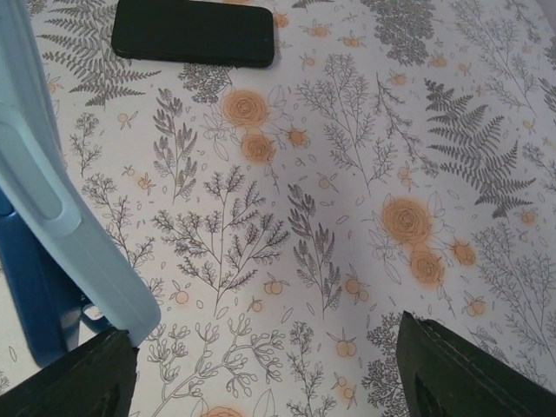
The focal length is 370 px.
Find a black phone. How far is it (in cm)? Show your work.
Location: (194, 32)
Endpoints: (114, 25), (275, 38)
Size in pixels = sqrt((275 - 114)^2 + (38 - 25)^2) = 162 px
True size ≈ 14.9 cm
Depth = focal length * true size / size in pixels = 370 * 14.9 / 162 = 34.0 cm
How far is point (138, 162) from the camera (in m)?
0.301
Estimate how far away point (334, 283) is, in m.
0.291
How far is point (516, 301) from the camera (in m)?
0.309
